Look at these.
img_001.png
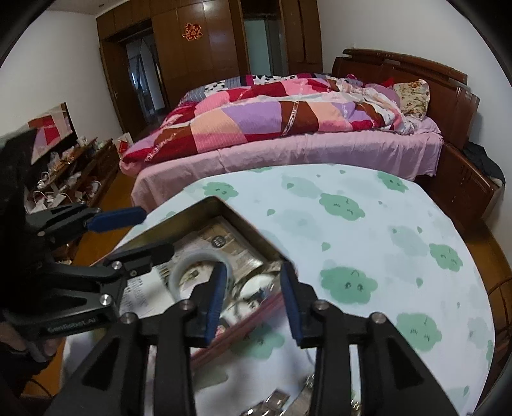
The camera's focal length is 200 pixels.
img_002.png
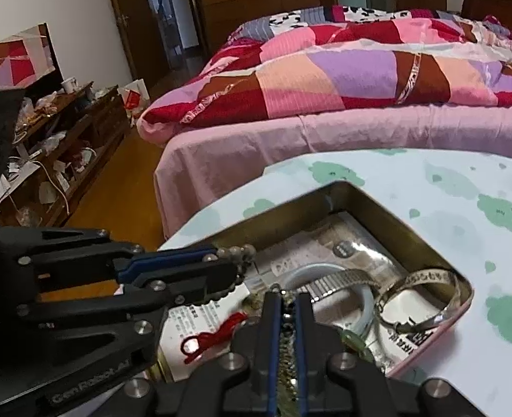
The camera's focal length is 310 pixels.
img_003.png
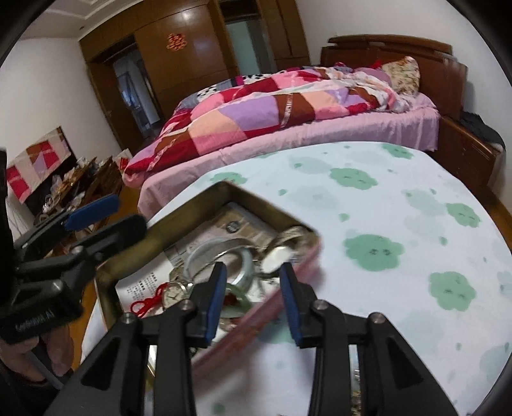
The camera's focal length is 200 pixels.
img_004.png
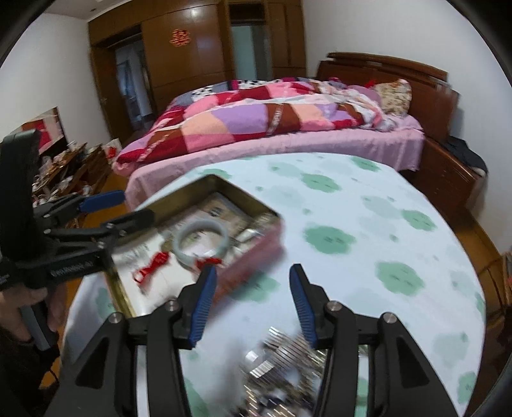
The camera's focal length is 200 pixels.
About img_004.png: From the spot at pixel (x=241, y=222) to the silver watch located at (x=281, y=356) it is 0.18 m.
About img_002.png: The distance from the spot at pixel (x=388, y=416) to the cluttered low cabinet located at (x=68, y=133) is 1.96 m.
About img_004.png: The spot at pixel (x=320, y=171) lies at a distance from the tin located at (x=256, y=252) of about 0.22 m.
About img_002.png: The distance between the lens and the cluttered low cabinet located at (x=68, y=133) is 1.55 m.
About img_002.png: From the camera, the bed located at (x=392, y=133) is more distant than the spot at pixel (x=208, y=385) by 0.69 m.
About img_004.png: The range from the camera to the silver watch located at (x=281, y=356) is 0.14 m.
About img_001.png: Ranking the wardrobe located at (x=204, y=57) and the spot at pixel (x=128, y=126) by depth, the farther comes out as the spot at pixel (x=128, y=126).
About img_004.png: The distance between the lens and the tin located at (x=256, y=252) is 0.20 m.
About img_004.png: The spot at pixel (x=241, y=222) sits 0.27 m from the camera.
